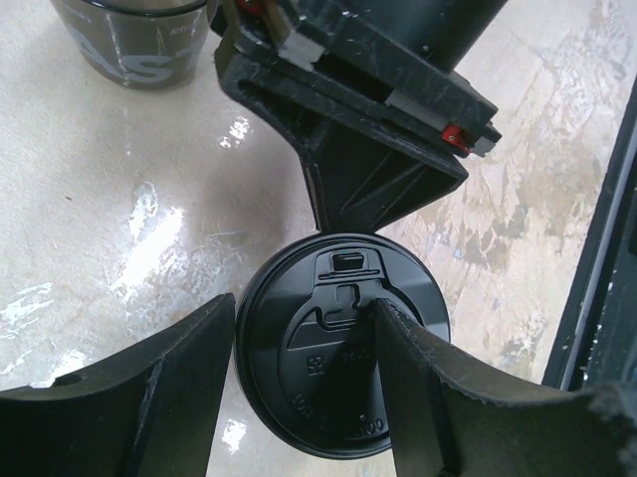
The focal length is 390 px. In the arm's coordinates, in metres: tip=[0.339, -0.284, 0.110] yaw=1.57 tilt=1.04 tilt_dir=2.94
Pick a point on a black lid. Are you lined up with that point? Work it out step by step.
Black lid: pixel (306, 353)
Spot straight below the gripper: (303, 305)
Offset right in the image ≈ 0.001 m
Offset up in the image ≈ -0.018 m
Image right, in the arm's axes = (cos(yaw), sin(yaw)) = (cos(1.57), sin(1.57)) = (0.001, 1.000)
Image up, in the arm's axes = (-sin(yaw), cos(yaw)) = (-1.000, 0.001)
Move = offset right · image right + offset up · image up = 0.001 · (0.001, 1.000) + (-0.018) · (-1.000, 0.001) = (0.018, 0.001) m
Goal = tip + move = (0.339, -0.284) + (0.018, 0.001) = (0.357, -0.283) m
Length of the move = √(0.018² + 0.001²) = 0.018 m
Lined up (within 0.02 m)? 0.018 < 0.02, so yes
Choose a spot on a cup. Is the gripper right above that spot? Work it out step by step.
Cup: pixel (144, 44)
Spot straight below the gripper: (303, 305)
Offset right in the image ≈ -0.067 m
Offset up in the image ≈ 0.111 m
Image right, in the arm's axes = (cos(yaw), sin(yaw)) = (cos(1.57), sin(1.57)) = (0.001, 1.000)
Image up, in the arm's axes = (-sin(yaw), cos(yaw)) = (-1.000, 0.001)
Move = offset right · image right + offset up · image up = -0.067 · (0.001, 1.000) + 0.111 · (-1.000, 0.001) = (-0.111, -0.067) m
Goal = tip + move = (0.339, -0.284) + (-0.111, -0.067) = (0.228, -0.351) m
Length of the move = √((-0.111)² + (-0.067)²) = 0.130 m
Lined up (within 0.02 m)? 0.130 ≥ 0.02, so no
